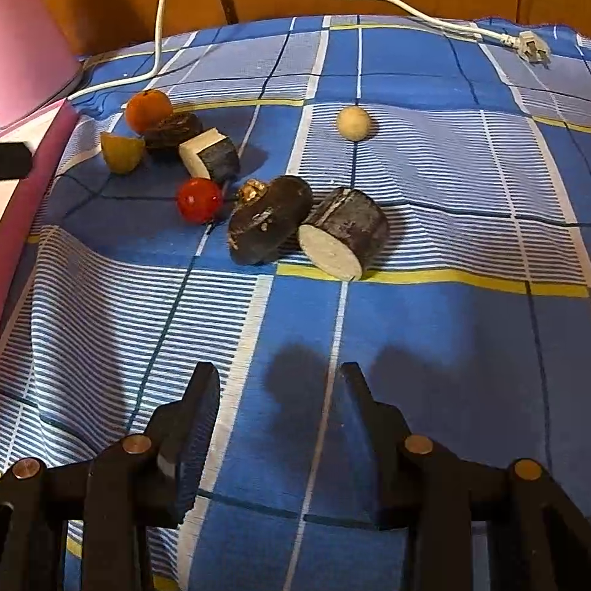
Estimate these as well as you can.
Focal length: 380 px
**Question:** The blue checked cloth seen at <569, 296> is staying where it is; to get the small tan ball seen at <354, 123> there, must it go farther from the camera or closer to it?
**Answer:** closer

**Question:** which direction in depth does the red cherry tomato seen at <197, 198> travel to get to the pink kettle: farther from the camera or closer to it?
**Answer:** farther

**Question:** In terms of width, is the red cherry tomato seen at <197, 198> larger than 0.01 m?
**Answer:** yes

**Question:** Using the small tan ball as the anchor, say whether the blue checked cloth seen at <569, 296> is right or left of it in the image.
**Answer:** right

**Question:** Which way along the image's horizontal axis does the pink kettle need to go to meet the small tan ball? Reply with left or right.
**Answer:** right

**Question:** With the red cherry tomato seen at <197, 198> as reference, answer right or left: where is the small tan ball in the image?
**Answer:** right

